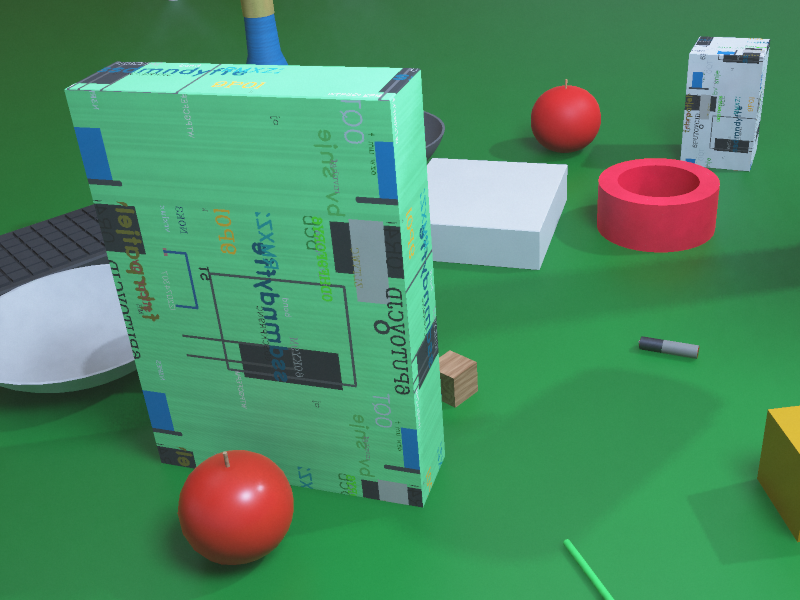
Is the point at (269,295) set back farther from the camera than the point at (78,257)? True or false?
Answer: false
What's the z-distance of the point at (608,389) from the camera?
Answer: About 69.5 cm.
Estimate how far from the lens the box seen at (724,102) is.
Answer: The camera is 98.8 cm from the box seen at (724,102).
How far is the point at (269,295) from the box seen at (724,102)?
Answer: The distance is about 63.8 cm.
If I'm looking through this camera, how far away is the point at (178,9)?
Answer: Looks like 190.8 cm.
Does the point at (273,426) appear closer to the camera than the point at (775,169) in this picture? True or false?
Answer: true
depth of the point at (793,477)
Answer: Close to 54.9 cm.
